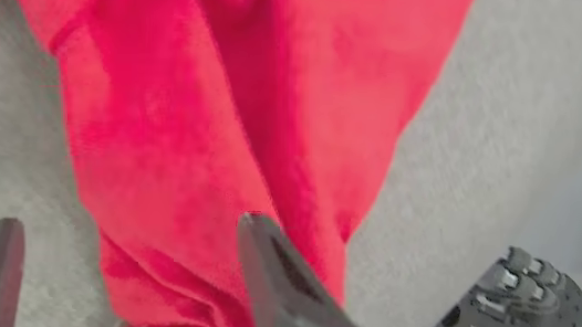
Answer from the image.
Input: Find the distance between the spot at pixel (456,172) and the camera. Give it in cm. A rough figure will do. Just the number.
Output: 27
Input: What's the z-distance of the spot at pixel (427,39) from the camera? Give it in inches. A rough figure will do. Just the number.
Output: 9
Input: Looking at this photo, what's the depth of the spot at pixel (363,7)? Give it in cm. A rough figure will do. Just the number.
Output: 19
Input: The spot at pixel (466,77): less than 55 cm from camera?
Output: yes
